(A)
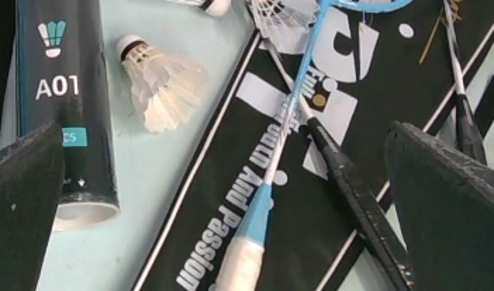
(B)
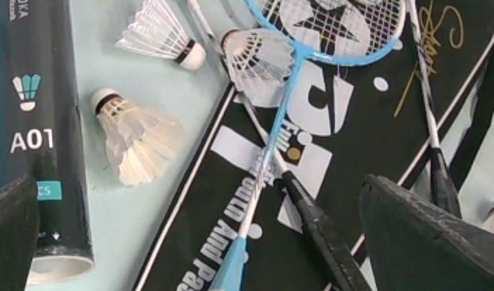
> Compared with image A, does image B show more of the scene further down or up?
up
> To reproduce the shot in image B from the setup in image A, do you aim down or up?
up
